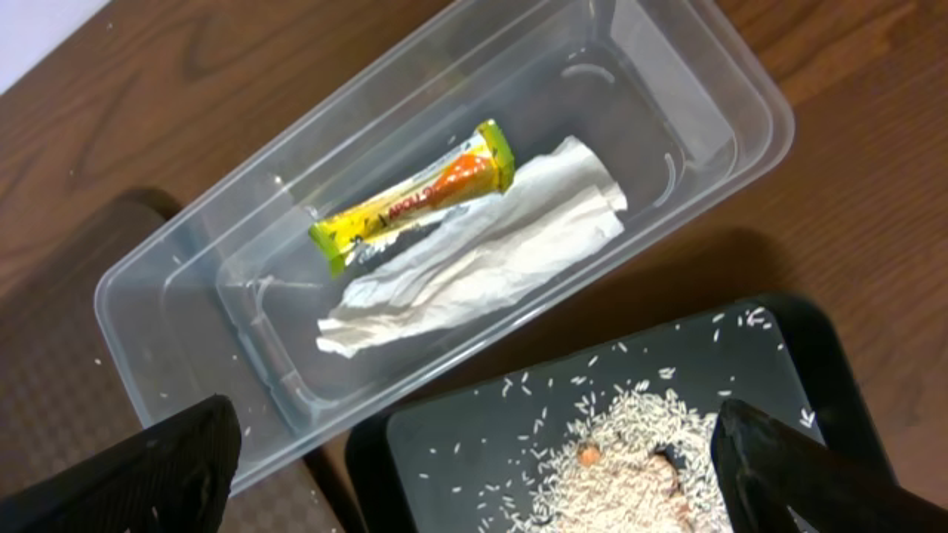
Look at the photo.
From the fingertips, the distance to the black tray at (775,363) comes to 0.246m.
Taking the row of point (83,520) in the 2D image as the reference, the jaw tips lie above it.
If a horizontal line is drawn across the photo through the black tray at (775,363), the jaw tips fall below it.
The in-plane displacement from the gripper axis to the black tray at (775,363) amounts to 0.171m right and 0.091m down.
